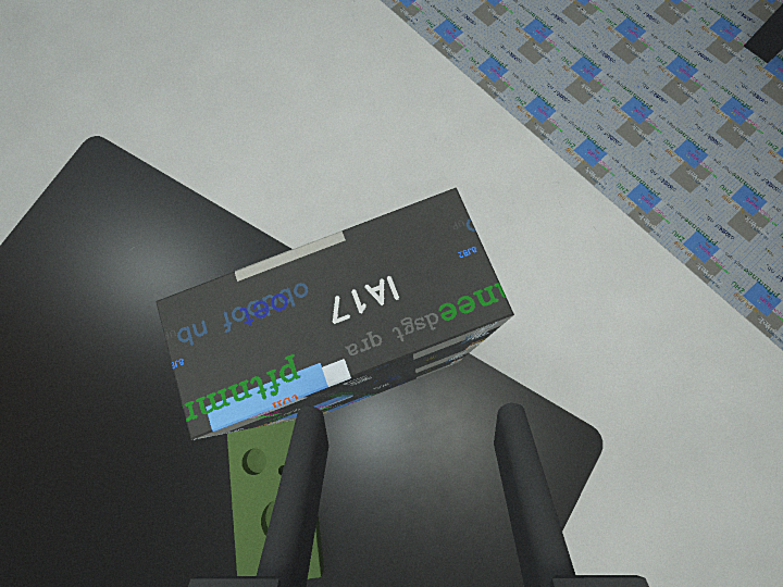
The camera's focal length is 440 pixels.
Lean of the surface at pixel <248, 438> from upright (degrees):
90
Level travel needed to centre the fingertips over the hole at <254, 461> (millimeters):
151
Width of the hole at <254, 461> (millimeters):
22
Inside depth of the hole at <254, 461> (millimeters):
12
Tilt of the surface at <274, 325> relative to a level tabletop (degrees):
0
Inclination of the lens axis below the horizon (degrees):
77
